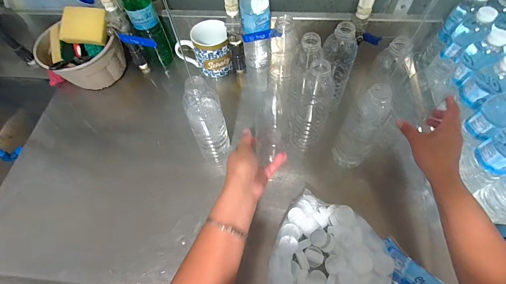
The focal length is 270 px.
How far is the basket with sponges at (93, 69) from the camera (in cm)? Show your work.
Opposite edges: (34, 45), (125, 69)
Actual size ~ 22.0 cm
Size in pixels = sqrt((125 - 34)**2 + (69 - 45)**2) = 94 px
Distance = focal length * actual size / size in pixels = 270 * 22.0 / 94 = 63.2 cm
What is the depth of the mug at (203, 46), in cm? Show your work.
Opposite edges: (210, 19), (210, 77)
Actual size ~ 13.5 cm
Size in pixels = 77 - 19 = 58 px
Distance = focal length * actual size / size in pixels = 270 * 13.5 / 58 = 62.8 cm
